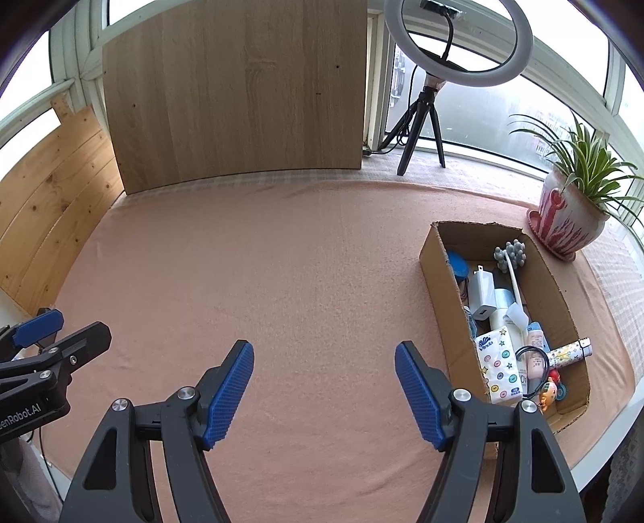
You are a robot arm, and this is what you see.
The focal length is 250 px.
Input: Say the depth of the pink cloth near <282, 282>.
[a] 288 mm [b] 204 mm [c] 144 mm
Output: [a]
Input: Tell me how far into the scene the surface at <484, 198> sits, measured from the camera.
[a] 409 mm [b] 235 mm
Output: [a]
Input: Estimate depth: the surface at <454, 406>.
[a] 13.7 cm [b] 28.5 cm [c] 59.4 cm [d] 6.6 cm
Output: [d]
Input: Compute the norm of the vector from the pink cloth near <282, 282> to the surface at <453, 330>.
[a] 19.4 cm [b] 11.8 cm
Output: [a]
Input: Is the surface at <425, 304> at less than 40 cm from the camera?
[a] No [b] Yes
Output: [b]
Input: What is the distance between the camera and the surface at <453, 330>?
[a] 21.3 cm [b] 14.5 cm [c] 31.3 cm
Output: [a]
